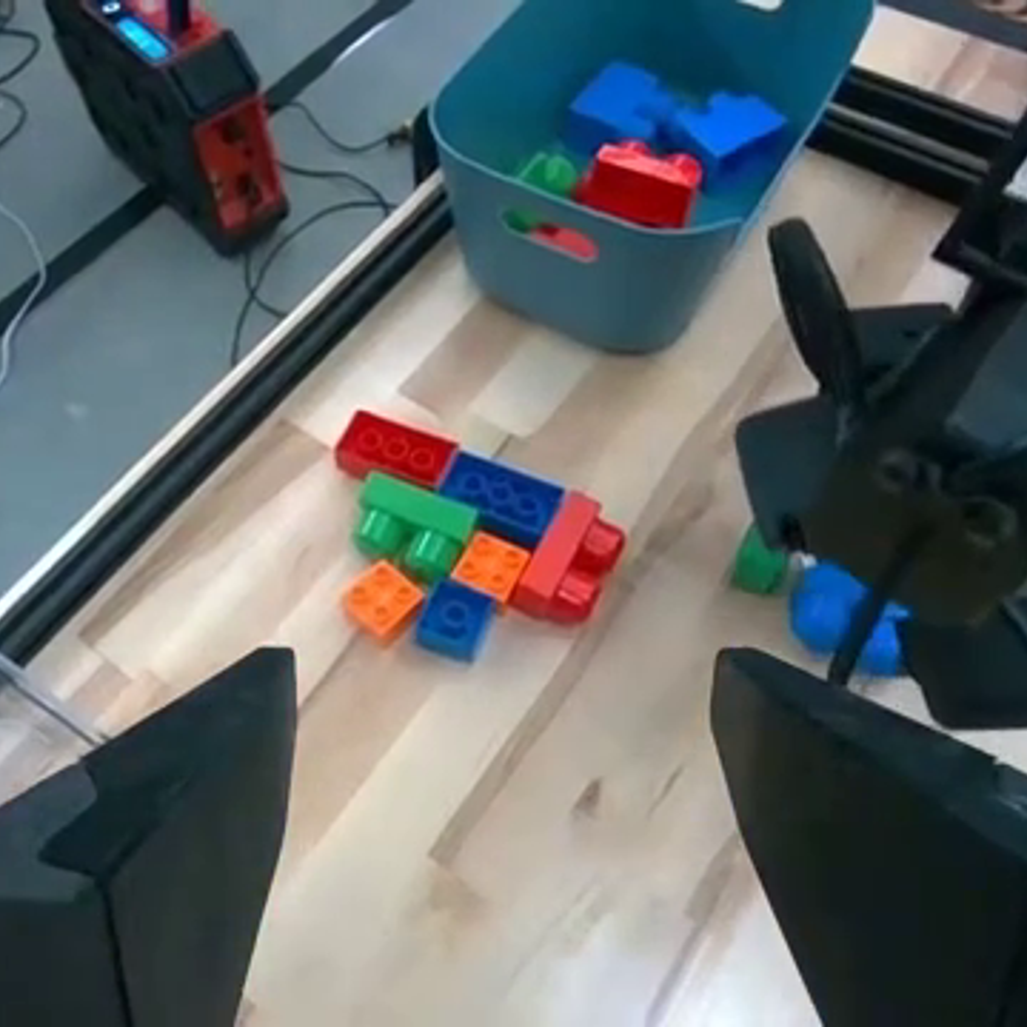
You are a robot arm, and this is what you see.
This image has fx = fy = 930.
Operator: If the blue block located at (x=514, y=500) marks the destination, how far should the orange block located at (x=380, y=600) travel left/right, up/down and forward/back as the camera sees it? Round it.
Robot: right: 0.07 meters, up: 0.05 meters, forward: 0.02 meters
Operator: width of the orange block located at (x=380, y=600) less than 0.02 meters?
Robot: nope
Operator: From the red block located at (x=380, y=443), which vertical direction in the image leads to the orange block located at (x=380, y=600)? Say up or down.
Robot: down
